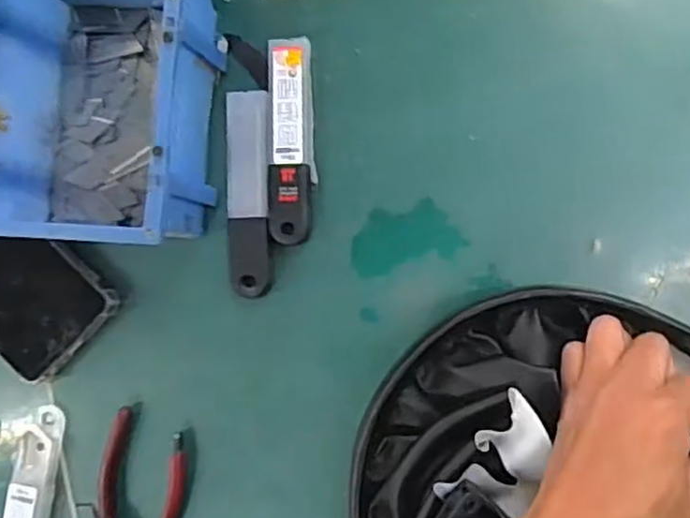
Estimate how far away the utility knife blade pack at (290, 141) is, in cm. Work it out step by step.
Endpoints: (294, 38), (292, 246)
Physical size ≈ 13.1 cm
Apparent size = sqrt((294 - 292)^2 + (246 - 38)^2) = 208 px
Focal length ≈ 700 px
Distance = focal length * physical size / apparent size = 700 * 13.1 / 208 = 44.1 cm
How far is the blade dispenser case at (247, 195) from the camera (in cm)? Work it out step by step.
Endpoints: (245, 90), (251, 298)
Physical size ≈ 13.1 cm
Apparent size = sqrt((251 - 245)^2 + (298 - 90)^2) = 208 px
Distance = focal length * physical size / apparent size = 700 * 13.1 / 208 = 44.1 cm
